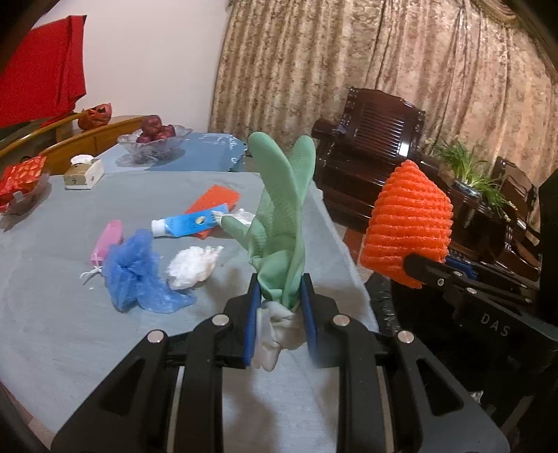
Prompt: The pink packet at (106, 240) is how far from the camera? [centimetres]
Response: 24.3

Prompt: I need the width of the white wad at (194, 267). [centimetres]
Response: 4.6

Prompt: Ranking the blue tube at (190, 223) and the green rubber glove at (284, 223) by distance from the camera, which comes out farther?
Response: blue tube

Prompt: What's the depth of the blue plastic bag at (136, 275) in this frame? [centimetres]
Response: 19.7

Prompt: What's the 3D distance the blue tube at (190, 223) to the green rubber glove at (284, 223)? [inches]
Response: 10.8

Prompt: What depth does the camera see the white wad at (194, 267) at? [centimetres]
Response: 24.1

